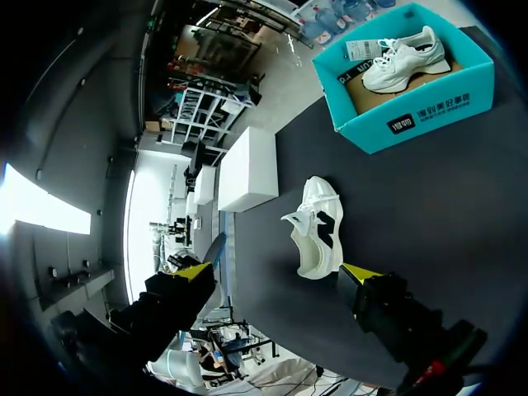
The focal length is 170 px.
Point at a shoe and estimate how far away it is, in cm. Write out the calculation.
Position in the image: (316, 220)
Edges: (291, 235), (341, 219)
Size in the image = sqrt((341 - 291)**2 + (235 - 219)**2) = 52 px
Real size ~ 14.1 cm
Distance = focal length * real size / size in the image = 170 * 14.1 / 52 = 46.1 cm
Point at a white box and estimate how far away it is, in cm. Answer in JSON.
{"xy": [248, 183], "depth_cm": 62.8}
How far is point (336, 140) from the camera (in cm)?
48.8
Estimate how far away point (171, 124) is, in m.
3.523
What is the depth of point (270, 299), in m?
0.683
